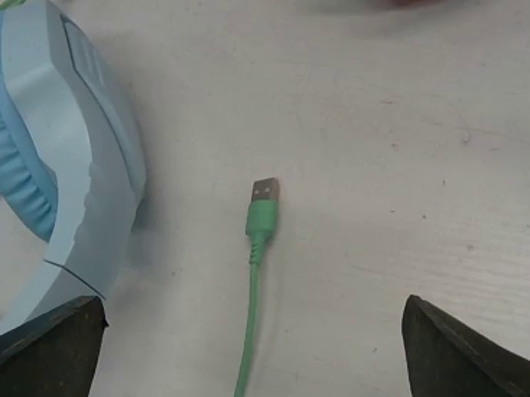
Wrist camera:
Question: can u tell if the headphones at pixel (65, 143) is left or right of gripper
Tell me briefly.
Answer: For alignment with the headphones at pixel (65, 143), the direction of travel is left.

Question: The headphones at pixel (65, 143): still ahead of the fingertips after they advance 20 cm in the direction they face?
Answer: No

